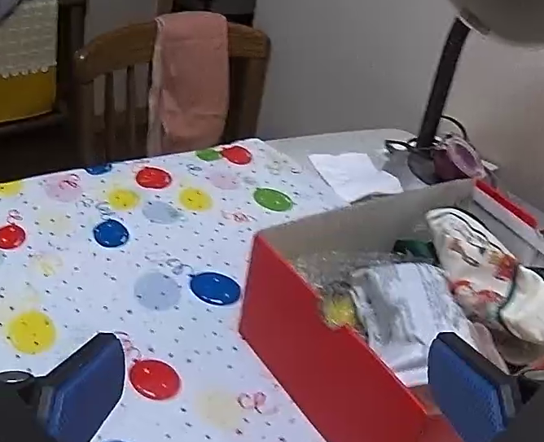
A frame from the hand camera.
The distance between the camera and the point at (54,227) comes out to 0.599 m.
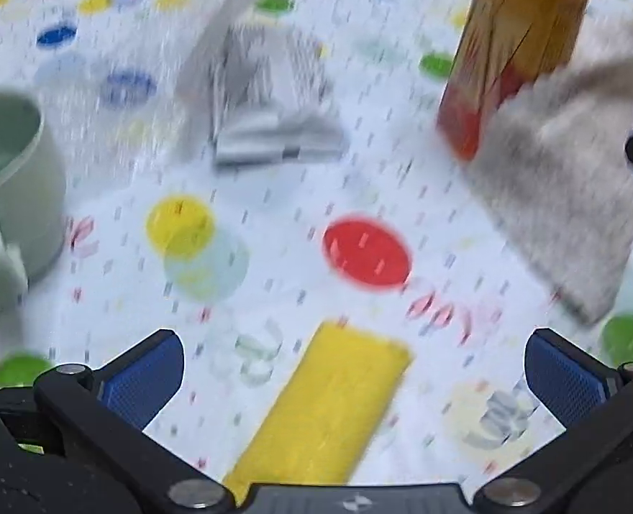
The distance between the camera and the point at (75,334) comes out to 0.231 m.
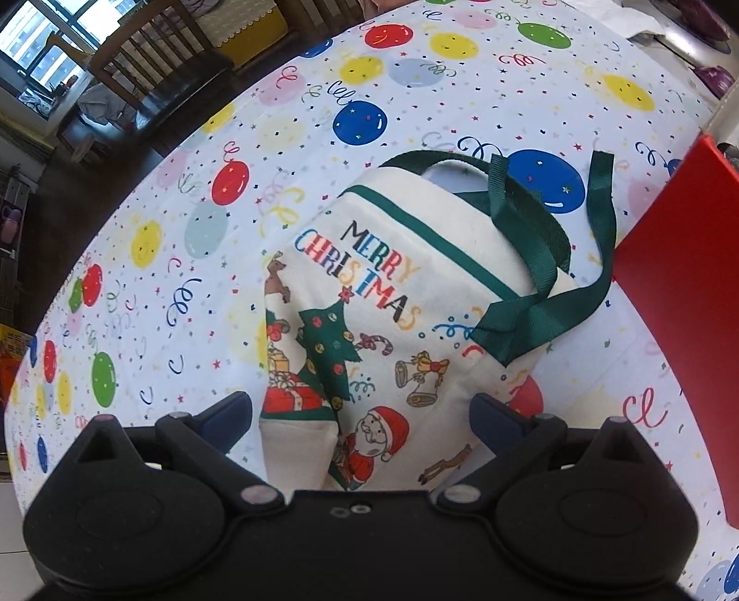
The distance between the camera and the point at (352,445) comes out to 0.146 m.
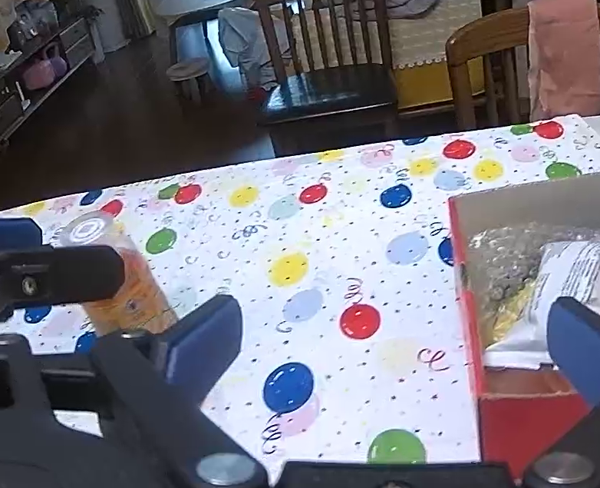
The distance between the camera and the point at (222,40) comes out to 2.622 m.
